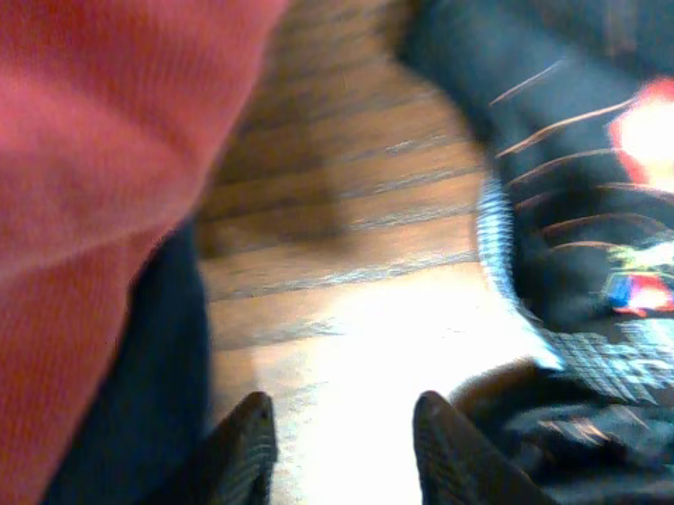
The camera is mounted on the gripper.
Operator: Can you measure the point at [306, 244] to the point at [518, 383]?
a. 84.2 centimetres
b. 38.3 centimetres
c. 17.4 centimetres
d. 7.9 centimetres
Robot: d
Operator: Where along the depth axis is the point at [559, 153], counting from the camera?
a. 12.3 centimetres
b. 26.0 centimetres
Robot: a
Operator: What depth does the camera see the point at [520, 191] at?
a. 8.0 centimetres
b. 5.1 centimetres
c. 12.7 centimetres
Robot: c
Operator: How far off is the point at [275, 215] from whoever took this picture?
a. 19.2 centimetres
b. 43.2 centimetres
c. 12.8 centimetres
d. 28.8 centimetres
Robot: c
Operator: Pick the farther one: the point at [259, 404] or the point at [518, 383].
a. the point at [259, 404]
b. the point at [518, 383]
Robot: b
